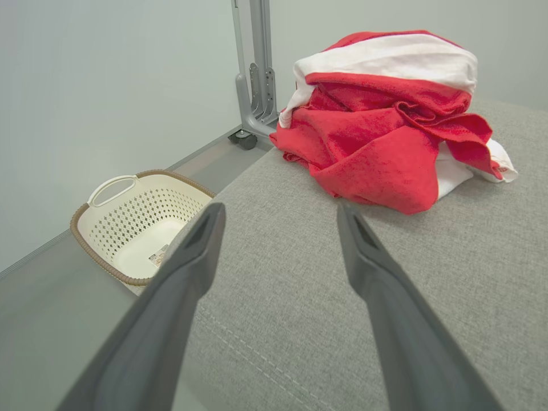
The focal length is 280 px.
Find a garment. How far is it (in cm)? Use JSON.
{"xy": [392, 120], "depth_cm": 21.1}
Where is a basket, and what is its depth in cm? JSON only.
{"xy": [108, 220], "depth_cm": 62.3}
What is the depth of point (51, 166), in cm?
57.4
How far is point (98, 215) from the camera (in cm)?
60.1
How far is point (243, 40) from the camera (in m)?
0.84
